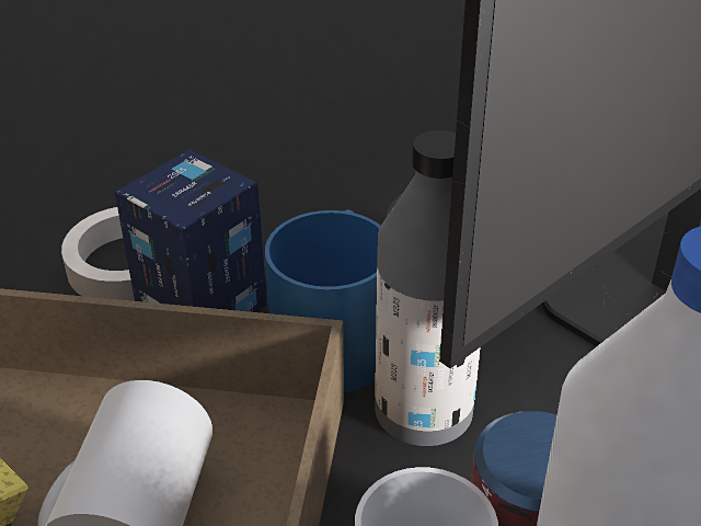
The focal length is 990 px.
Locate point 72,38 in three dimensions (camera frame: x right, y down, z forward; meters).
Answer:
(-0.323, -0.261, 1.146)

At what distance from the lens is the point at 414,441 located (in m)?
0.664

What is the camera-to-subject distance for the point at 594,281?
78.4cm

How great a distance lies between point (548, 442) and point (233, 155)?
52.6cm

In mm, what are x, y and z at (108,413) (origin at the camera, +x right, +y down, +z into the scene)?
(-144, 90, 589)

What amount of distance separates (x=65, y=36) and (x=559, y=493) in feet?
3.080

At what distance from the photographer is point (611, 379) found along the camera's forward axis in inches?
13.98

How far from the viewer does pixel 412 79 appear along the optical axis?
3.489ft

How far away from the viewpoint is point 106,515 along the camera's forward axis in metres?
0.527

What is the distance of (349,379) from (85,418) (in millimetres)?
185

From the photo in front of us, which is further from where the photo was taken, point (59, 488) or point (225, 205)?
point (225, 205)

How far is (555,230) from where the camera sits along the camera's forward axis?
54.5 cm

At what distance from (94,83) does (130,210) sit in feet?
1.365

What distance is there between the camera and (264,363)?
2.226 feet

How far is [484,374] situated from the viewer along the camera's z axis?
2.356 feet

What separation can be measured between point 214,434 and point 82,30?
0.669 meters

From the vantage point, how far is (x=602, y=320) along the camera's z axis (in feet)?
2.454

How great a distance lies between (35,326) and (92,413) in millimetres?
73

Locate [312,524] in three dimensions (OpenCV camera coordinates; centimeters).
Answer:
(-2.2, 15.4, 58.5)
